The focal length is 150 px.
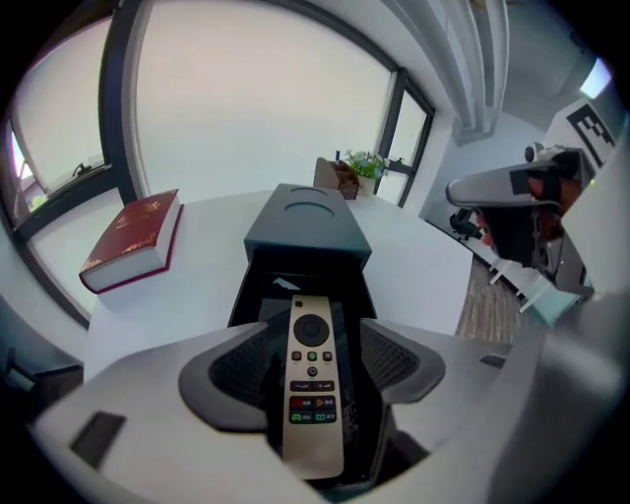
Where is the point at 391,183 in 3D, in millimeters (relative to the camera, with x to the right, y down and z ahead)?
(888, -801, 1562)

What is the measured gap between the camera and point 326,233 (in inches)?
7.30

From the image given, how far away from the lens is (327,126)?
2.494 ft

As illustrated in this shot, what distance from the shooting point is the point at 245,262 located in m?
0.219

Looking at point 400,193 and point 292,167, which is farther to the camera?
point 400,193

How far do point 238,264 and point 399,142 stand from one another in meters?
1.769

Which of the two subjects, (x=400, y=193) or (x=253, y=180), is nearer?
(x=253, y=180)

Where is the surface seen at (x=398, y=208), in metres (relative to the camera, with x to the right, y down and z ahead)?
(0.334, -0.175, 0.548)

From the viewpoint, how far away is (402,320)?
0.176 meters

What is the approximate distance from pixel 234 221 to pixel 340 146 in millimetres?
958

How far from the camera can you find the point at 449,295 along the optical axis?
8.57 inches

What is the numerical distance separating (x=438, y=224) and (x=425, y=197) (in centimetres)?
115.2

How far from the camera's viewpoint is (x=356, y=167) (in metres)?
0.536

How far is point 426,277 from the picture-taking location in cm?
25.0

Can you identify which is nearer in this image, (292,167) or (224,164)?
(224,164)

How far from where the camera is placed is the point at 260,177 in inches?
28.97

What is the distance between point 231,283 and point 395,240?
0.350m
